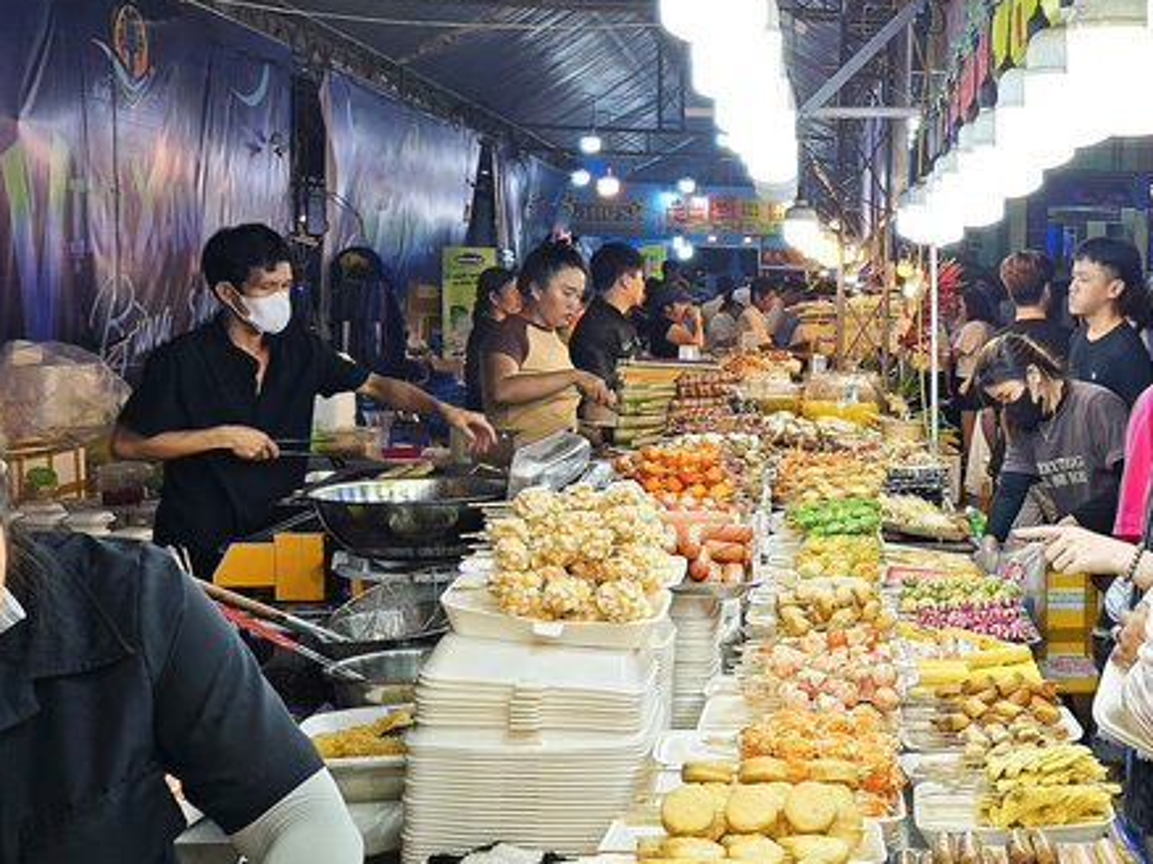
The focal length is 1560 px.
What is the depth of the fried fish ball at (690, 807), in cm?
300.6
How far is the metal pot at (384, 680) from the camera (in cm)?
380.5
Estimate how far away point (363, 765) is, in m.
3.439
